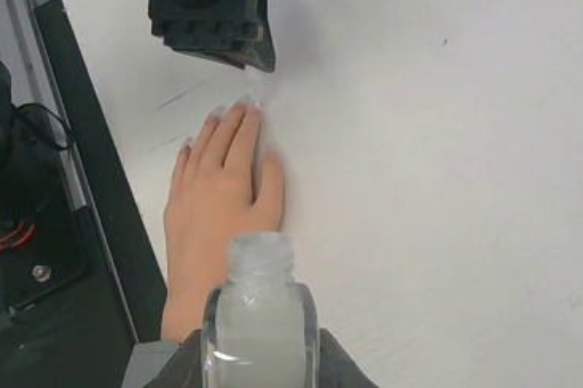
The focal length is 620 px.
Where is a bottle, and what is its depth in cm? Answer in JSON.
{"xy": [260, 329], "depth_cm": 11.4}
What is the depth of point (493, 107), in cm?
44.4
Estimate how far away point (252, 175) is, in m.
0.467
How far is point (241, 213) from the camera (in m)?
0.425
